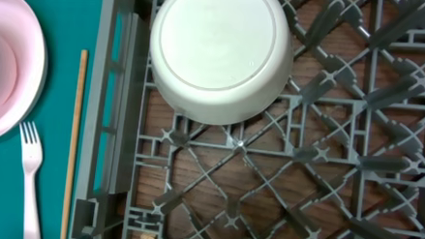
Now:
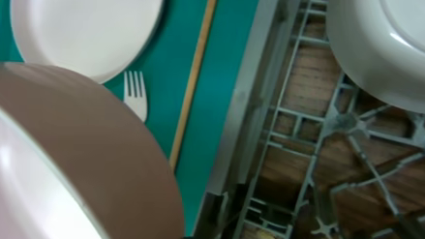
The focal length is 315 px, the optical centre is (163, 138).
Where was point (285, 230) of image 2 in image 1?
[157, 228]
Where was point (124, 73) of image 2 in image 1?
[19, 124]
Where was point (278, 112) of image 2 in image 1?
[139, 139]
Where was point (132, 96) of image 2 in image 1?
[28, 143]
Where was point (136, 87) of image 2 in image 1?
[31, 135]
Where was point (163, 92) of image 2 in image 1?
[54, 137]
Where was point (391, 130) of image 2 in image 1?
[214, 140]
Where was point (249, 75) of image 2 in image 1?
[93, 112]
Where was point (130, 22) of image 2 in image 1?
[21, 84]
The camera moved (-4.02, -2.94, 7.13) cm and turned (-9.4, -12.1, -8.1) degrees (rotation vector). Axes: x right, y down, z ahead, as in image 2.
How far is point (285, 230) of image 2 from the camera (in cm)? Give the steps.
In image 1: (157, 228)
Lens distortion: small
Without the rotation = (157, 228) rotated by (9.4, 12.1, 8.1) degrees = (214, 178)
Shift in x = 214 - 285 = -71 px
Pixels from centre = 214 - 163 = 51 px
Depth = (focal length * move right - pixels from centre * move ahead) / shift = (315 * (-4.02) - 51 * 7.13) / (-71) = (-1266.3 - 363.63) / (-71) = -1629.93 / (-71) = 23.0 cm
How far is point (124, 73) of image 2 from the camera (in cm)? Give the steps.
In image 1: (19, 124)
Lens distortion: small
Without the rotation = (19, 124) rotated by (9.4, 12.1, 8.1) degrees = (98, 59)
Shift in x = 98 - 124 = -26 px
Pixels from centre = 98 - 163 = -65 px
Depth = (focal length * move right - pixels from centre * move ahead) / shift = (315 * (-4.02) - (-65) * 7.13) / (-26) = (-1266.3 - (-463.45)) / (-26) = -802.85 / (-26) = 30.9 cm
